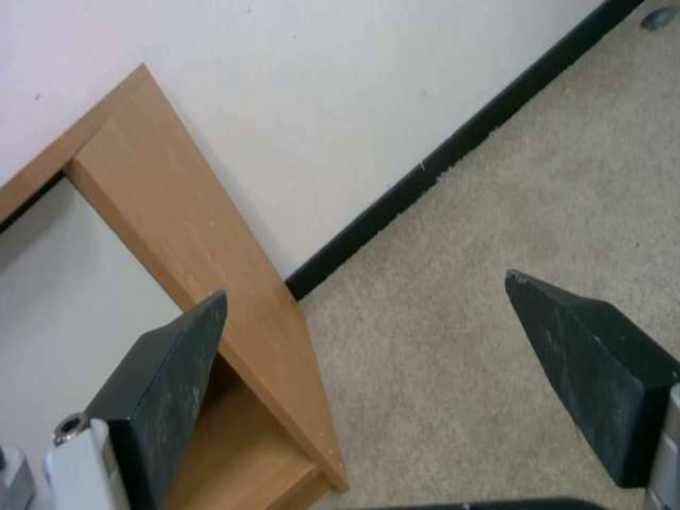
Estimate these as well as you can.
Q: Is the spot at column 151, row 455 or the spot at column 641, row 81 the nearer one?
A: the spot at column 151, row 455
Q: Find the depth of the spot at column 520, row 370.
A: 18.8 in
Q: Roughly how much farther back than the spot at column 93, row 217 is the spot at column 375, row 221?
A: 20.8 in
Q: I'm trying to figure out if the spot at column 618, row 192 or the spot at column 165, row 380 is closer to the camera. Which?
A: the spot at column 165, row 380
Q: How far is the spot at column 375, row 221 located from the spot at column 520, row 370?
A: 16.1 in
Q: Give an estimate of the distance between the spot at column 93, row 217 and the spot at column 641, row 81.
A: 36.0 in
